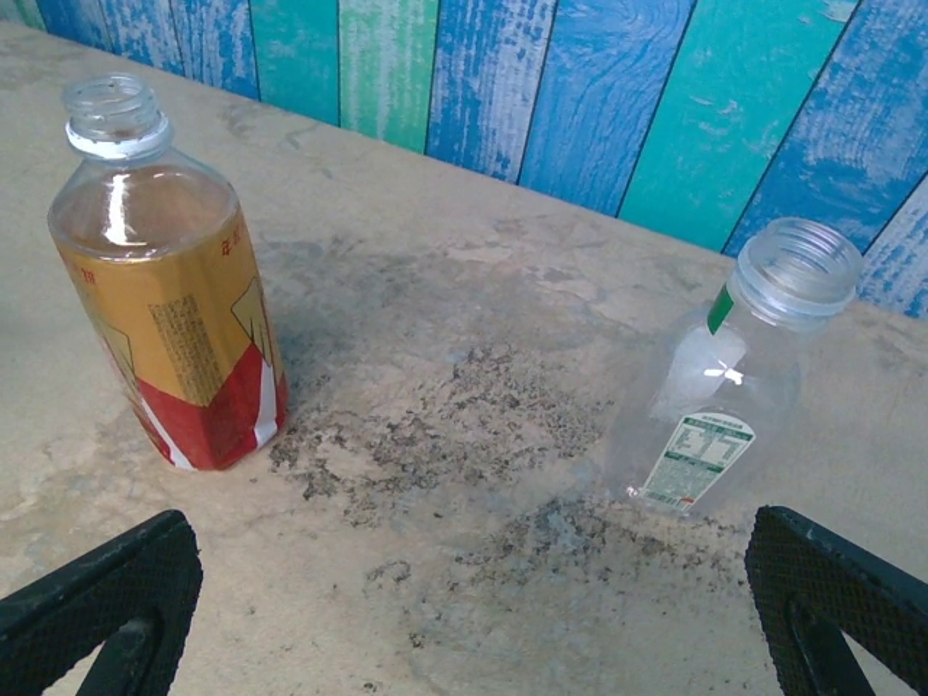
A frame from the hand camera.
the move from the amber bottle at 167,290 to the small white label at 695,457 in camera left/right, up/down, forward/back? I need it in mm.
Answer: 214 mm to the right, 71 mm down and 53 mm forward
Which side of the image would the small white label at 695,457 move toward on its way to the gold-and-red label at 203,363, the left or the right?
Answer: Left
